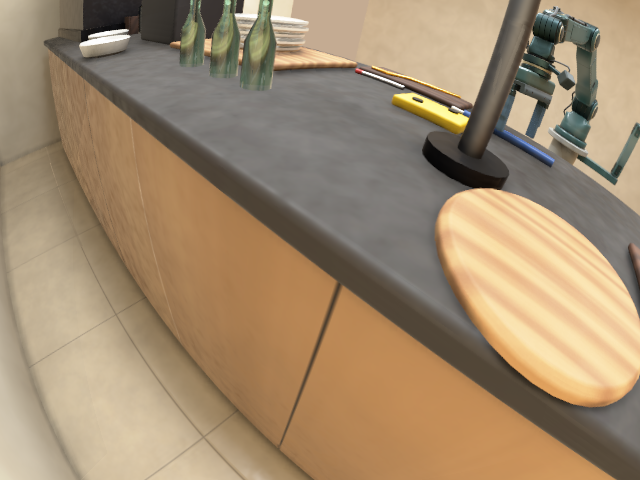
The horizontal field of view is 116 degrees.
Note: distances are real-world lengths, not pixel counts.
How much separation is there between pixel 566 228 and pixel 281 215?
1.052 ft

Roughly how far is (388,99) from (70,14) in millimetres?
1871

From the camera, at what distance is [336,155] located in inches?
12.76

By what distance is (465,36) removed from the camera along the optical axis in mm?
3851

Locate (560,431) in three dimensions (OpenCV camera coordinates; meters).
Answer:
(0.169, 0.135, 0.146)

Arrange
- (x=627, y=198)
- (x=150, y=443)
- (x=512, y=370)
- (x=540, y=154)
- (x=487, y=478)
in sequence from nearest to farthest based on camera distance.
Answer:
1. (x=512, y=370)
2. (x=487, y=478)
3. (x=540, y=154)
4. (x=150, y=443)
5. (x=627, y=198)

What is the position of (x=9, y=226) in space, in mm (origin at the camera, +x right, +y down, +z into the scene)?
(-1810, -79, 1196)

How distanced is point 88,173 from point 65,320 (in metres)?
0.645

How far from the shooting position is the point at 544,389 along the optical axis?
5.85 inches

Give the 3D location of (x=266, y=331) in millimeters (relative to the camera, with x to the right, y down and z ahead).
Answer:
(-78, 133, 439)

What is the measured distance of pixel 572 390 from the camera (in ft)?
0.455

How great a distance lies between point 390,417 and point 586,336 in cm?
24.1

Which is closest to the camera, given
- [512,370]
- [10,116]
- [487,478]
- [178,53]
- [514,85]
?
[512,370]

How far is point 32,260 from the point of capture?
109.7 centimetres

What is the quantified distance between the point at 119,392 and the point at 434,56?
5.617 m

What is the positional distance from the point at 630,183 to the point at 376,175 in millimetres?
5371

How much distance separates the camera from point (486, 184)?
0.330 metres

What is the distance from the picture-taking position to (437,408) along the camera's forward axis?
0.875 ft

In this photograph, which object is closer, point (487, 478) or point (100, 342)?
point (487, 478)

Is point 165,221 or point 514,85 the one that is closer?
point 514,85

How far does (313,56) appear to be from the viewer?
0.713m

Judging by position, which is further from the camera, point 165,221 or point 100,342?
point 100,342

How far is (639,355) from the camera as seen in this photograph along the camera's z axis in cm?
15.8
